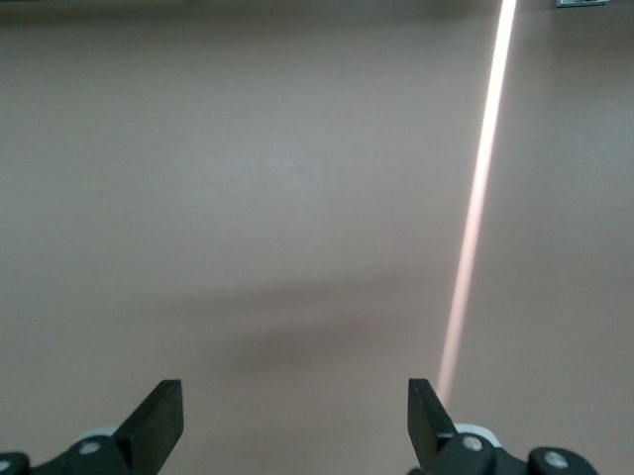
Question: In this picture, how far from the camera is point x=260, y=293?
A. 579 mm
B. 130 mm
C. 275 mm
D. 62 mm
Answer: A

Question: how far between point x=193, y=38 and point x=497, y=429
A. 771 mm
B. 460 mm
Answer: A

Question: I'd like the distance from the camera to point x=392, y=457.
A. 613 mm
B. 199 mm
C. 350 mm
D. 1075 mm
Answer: A

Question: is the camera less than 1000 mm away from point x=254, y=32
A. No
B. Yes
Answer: B

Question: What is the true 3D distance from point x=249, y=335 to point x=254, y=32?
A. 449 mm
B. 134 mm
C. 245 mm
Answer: A

